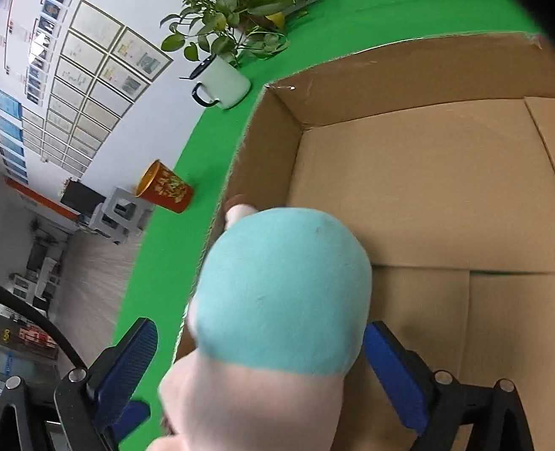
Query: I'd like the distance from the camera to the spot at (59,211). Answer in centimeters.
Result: roughly 400.2 cm
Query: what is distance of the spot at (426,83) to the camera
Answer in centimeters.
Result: roughly 18.1 cm
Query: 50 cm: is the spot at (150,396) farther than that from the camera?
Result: no
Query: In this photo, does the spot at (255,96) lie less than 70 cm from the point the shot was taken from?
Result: yes
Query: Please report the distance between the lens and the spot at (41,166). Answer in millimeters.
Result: roughly 2294 mm
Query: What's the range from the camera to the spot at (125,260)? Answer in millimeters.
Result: roughly 2353 mm
